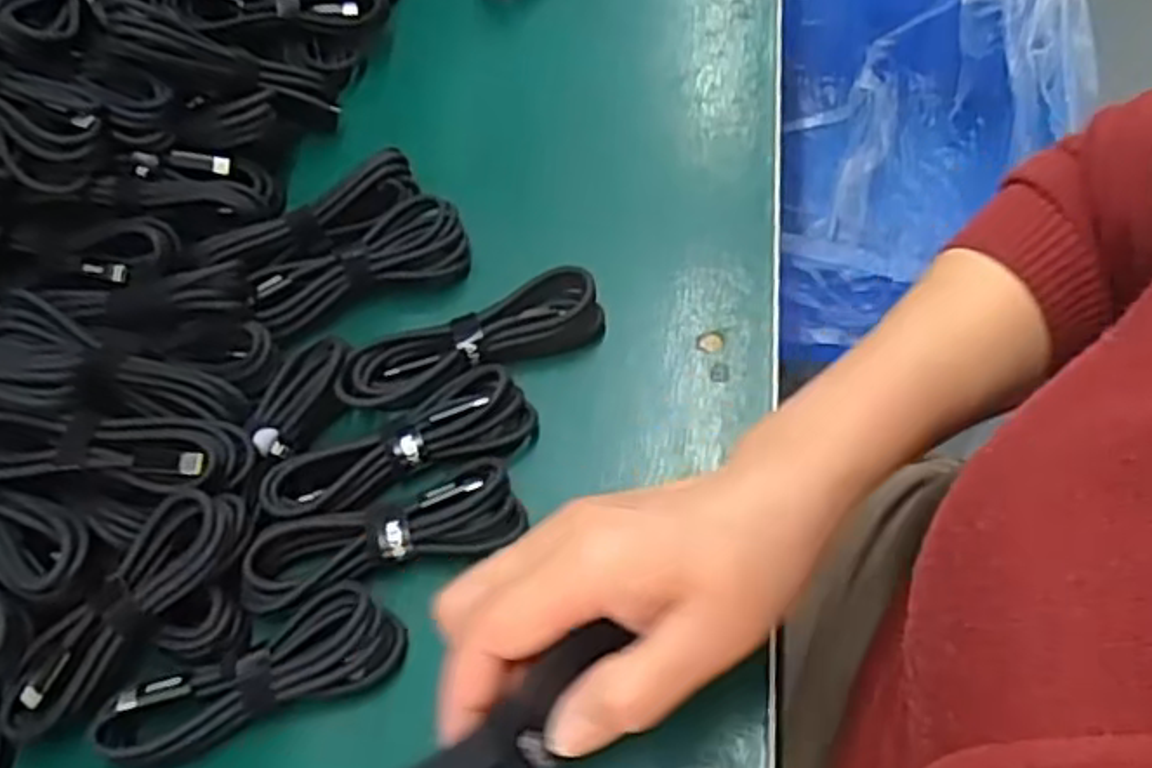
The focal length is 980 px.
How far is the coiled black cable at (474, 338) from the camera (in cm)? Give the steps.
Opposite edges: (336, 387), (598, 299)
Real size ≈ 12.1 cm
Apparent size = √((598 - 336)² + (387 - 299)²) = 276 px
Distance from the camera = focal length × real size / apparent size = 980 × 12.1 / 276 = 43.0 cm
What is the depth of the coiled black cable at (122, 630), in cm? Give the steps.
Opposite edges: (235, 495), (10, 737)
Real size ≈ 12.2 cm
Apparent size = √((235 - 10)² + (737 - 495)²) = 330 px
Distance from the camera = focal length × real size / apparent size = 980 × 12.2 / 330 = 36.2 cm
